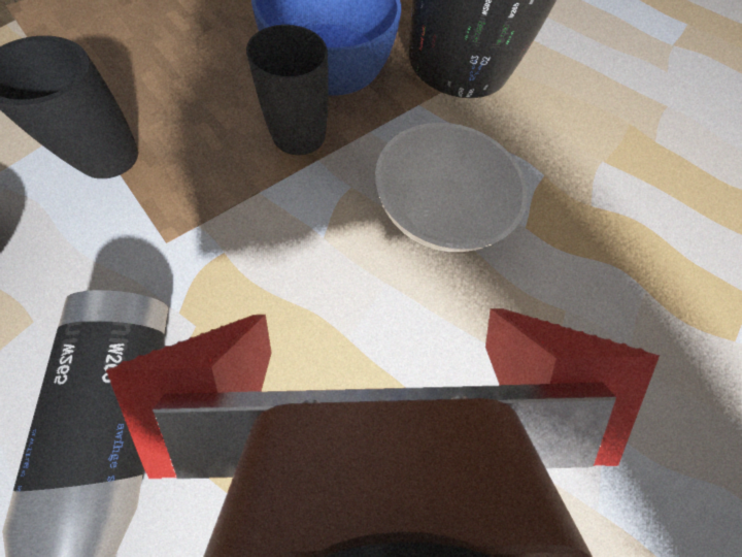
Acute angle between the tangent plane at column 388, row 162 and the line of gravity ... 23 deg
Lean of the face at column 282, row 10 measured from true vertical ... 16 deg
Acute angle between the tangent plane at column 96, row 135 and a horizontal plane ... 85 deg
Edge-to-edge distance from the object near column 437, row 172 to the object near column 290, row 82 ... 49 mm
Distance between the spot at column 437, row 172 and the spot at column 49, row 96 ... 227 mm
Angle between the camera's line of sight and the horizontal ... 67 deg
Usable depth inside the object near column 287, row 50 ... 60 mm
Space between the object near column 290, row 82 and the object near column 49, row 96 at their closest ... 82 mm
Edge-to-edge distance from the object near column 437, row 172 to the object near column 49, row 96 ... 160 mm
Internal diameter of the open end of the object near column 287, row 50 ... 45 mm
